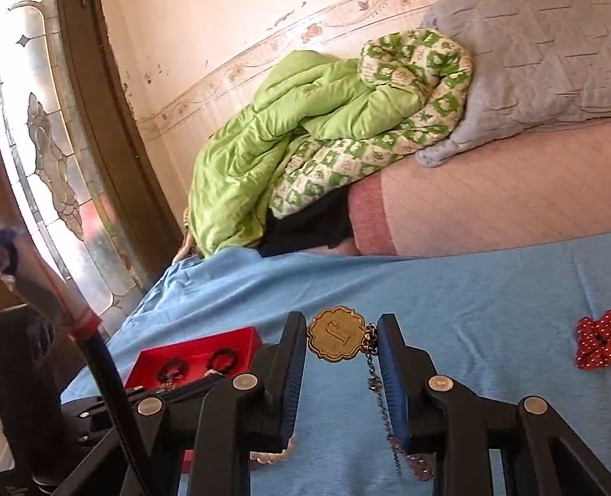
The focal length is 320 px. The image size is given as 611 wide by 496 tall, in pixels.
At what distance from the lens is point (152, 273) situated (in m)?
1.19

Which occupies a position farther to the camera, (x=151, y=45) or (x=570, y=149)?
(x=151, y=45)

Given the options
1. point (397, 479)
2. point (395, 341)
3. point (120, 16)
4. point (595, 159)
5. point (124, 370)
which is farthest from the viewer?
point (120, 16)

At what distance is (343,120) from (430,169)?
20.4 cm

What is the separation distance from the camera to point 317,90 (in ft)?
2.07

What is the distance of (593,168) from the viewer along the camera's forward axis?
370 millimetres

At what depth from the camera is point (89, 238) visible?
38.26 inches

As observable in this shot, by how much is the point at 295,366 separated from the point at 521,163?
21.60 inches

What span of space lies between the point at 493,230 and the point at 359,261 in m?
0.27

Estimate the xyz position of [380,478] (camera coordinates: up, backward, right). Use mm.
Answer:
(-218, -236, 64)

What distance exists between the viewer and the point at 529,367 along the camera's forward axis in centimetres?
26.4

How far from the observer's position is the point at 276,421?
0.07 metres

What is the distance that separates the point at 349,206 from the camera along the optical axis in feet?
2.26

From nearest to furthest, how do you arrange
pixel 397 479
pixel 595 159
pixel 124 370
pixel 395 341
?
pixel 395 341
pixel 397 479
pixel 595 159
pixel 124 370

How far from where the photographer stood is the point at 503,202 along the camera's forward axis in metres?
0.47

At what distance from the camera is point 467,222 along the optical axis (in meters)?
0.52

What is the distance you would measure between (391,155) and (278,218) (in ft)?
1.05

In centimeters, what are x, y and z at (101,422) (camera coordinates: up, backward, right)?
(-11.8, -16.0, -14.3)

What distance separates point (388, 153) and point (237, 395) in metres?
0.57

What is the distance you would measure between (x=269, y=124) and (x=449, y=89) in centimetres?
39.7

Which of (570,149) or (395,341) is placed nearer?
(395,341)

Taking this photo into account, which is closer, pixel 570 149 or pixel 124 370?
pixel 570 149

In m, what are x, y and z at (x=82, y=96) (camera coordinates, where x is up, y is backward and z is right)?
(0.580, -0.925, -0.905)
